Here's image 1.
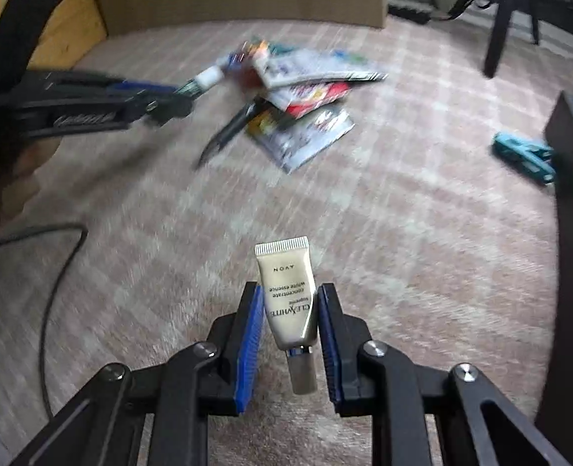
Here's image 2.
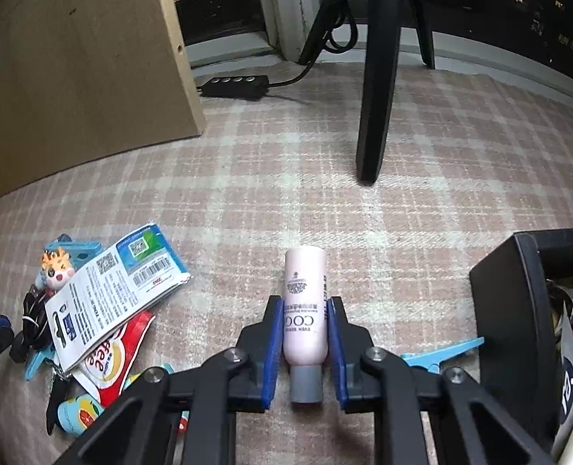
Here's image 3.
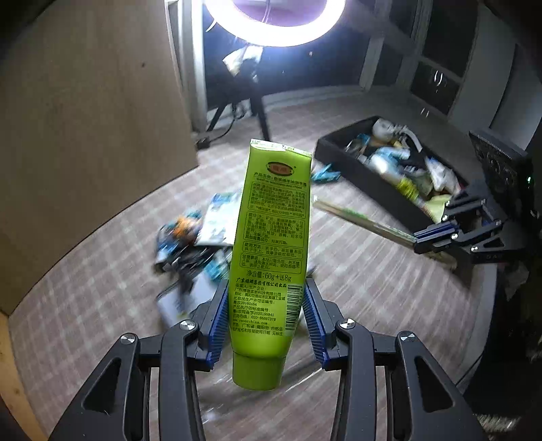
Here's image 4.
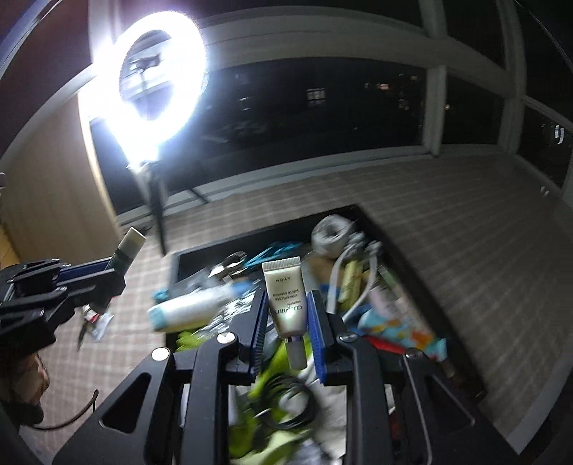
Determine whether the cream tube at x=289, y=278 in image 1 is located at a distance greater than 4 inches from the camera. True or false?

true

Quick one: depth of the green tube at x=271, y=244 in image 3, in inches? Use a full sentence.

Looking through the camera, the green tube at x=271, y=244 in image 3 is about 4.2 inches away.

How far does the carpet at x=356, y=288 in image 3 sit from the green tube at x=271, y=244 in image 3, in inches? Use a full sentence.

In the real scene, the green tube at x=271, y=244 in image 3 and the carpet at x=356, y=288 in image 3 are separated by 6.9 inches, point to point.

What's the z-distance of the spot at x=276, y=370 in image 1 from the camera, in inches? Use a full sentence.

Seen from the camera, the spot at x=276, y=370 in image 1 lies at a depth of 5.6 inches.

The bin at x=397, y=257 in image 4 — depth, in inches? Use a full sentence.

Along the camera's viewing axis, the bin at x=397, y=257 in image 4 is 10.3 inches out.

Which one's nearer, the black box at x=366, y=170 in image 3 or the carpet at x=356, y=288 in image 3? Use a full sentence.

Of the black box at x=366, y=170 in image 3 and the carpet at x=356, y=288 in image 3, the shallower in depth is the carpet.

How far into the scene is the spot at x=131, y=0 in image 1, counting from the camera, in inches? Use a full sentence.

From where the picture was taken, the spot at x=131, y=0 in image 1 is about 15.4 inches away.

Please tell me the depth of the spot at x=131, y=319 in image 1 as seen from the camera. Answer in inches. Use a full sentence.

By my estimate, the spot at x=131, y=319 in image 1 is 6.6 inches from the camera.

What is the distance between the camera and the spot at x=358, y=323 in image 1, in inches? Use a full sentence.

The distance from the camera to the spot at x=358, y=323 in image 1 is 3.7 inches.

